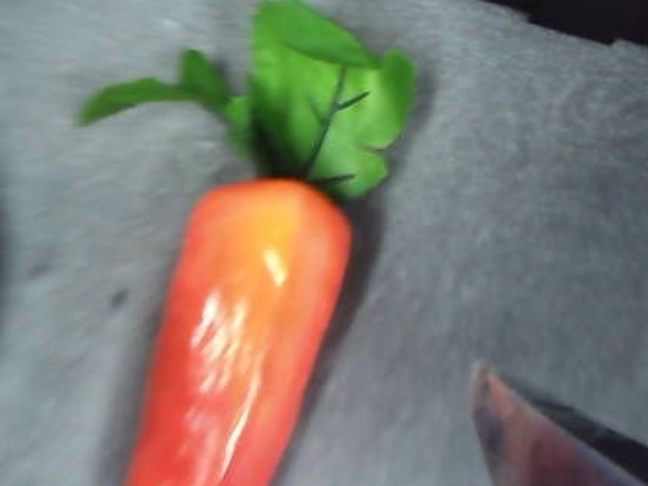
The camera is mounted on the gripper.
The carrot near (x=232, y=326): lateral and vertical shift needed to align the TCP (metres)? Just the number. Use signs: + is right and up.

[-0.001, +0.002]

